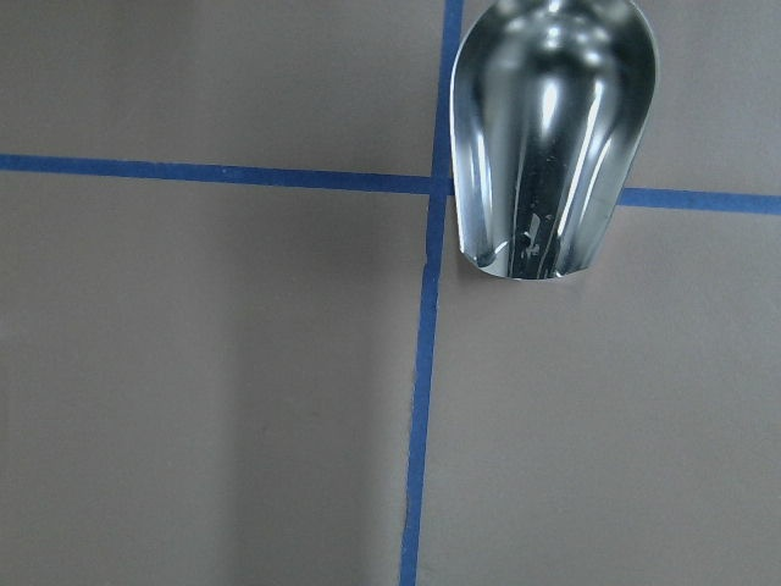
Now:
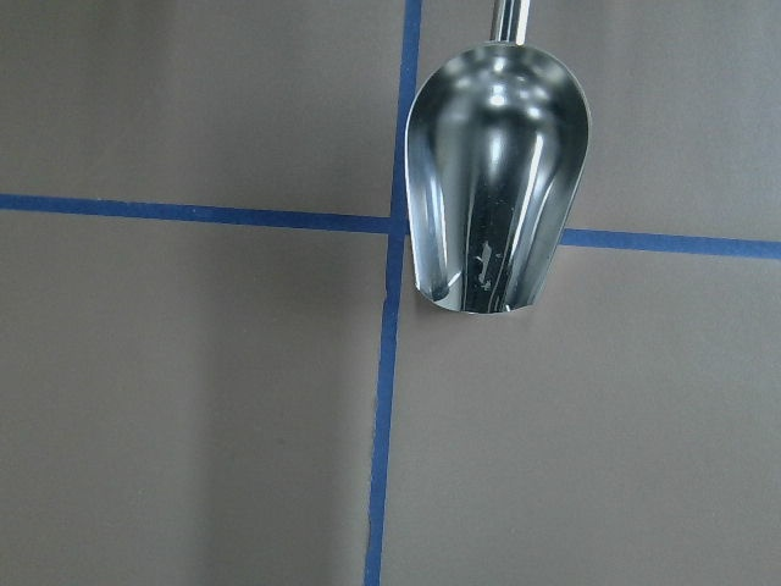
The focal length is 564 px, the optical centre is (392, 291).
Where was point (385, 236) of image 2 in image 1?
[425, 197]
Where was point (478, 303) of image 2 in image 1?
[527, 269]
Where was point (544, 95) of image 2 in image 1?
[605, 37]
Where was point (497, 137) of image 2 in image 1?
[551, 86]
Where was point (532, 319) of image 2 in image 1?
[584, 286]
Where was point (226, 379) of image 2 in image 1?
[258, 348]
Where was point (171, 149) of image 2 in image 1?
[199, 106]
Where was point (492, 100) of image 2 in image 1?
[546, 45]
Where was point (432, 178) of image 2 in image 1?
[479, 133]
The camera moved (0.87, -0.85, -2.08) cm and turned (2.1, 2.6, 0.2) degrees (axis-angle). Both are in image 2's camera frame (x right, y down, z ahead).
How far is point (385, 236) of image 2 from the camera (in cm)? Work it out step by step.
Same point in image 1: (425, 197)
Lens distortion: small
Without the rotation = (425, 197) rotated by (-2.1, -2.6, -0.2) degrees = (399, 218)
Shift in y = 218 - 236 = -18 px
Pixels from centre = 218 - 291 = -73 px
Depth = (focal length · move down - pixels from centre · move ahead) / shift = (564 · (-0.85) - (-73) · (-2.08)) / (-18) = (-479.4 - 151.84) / (-18) = -631.24 / (-18) = 35.1 cm
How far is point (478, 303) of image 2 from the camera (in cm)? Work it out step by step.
Same point in image 1: (527, 269)
Lens distortion: small
Without the rotation = (527, 269) rotated by (-2.1, -2.6, -0.2) degrees = (500, 289)
Shift in x = 500 - 478 = 22 px
Pixels from centre = 500 - 392 = 108 px
Depth = (focal length · move right - pixels from centre · move ahead) / shift = (564 · 0.87 - 108 · (-2.08)) / 22 = (490.68 - (-224.64)) / 22 = 715.32 / 22 = 32.5 cm
